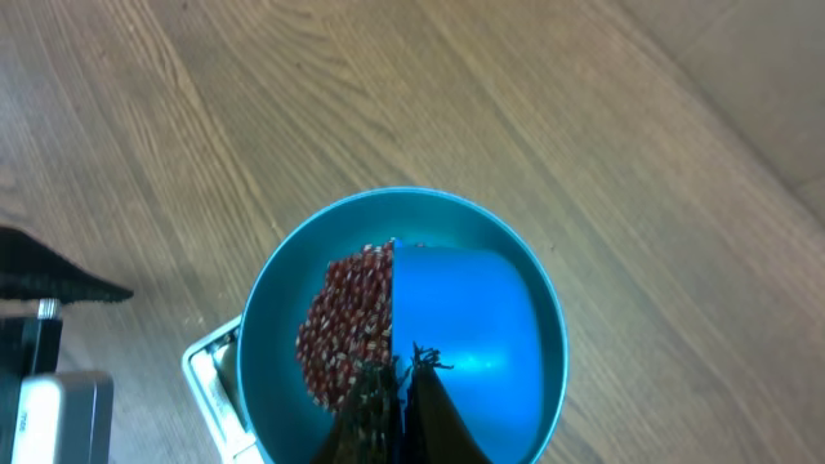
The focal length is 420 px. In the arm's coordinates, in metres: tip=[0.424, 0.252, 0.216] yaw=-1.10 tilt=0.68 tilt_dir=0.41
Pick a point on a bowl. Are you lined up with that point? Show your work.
Bowl: pixel (417, 214)
Spot straight below the gripper: (396, 351)
Gap right in the image ≈ 0.010 m
Gap up in the image ≈ 0.081 m
Image right, in the arm's axes = (cos(yaw), sin(yaw)) = (cos(-1.10), sin(-1.10)) = (0.454, -0.891)
Image up, in the arm's axes = (-sin(yaw), cos(yaw)) = (0.891, 0.454)
Move = gap right * image right + gap up * image up = 0.010 * (0.454, -0.891) + 0.081 * (0.891, 0.454) = (0.077, 0.028) m
Goal = tip + move = (0.424, 0.252) + (0.077, 0.028) = (0.501, 0.280) m
Distance to move = sqrt(0.077^2 + 0.028^2) = 0.082 m
Lined up (within 0.02 m)? 0.082 >= 0.02, so no
